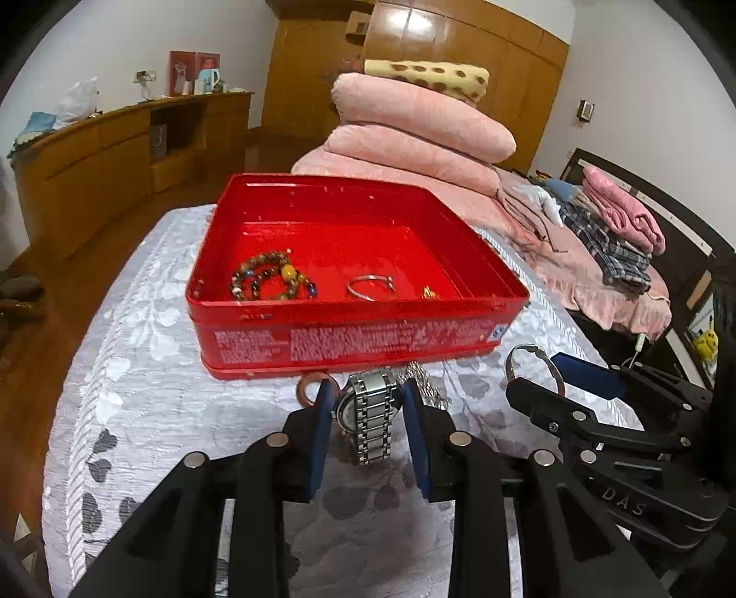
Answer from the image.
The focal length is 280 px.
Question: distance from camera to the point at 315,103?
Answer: I'd estimate 110.7 inches.

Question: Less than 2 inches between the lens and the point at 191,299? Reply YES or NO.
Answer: NO

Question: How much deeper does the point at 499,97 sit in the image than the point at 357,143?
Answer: by 56.6 inches

